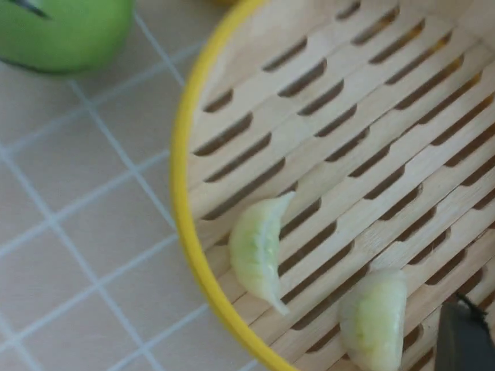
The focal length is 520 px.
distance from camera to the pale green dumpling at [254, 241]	22.7 cm
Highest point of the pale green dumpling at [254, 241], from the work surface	4.7 cm
